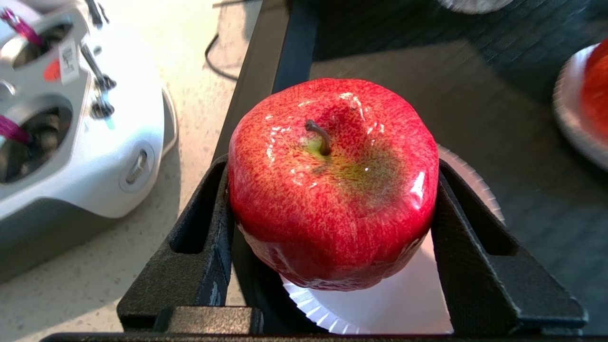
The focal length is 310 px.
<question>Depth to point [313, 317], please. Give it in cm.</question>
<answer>13.7 centimeters</answer>
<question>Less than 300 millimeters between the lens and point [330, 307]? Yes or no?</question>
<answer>yes</answer>
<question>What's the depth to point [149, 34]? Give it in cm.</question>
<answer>30.7 centimeters</answer>
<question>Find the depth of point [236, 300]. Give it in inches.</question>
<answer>6.8 inches</answer>
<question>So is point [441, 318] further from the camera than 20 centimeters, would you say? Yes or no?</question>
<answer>no</answer>
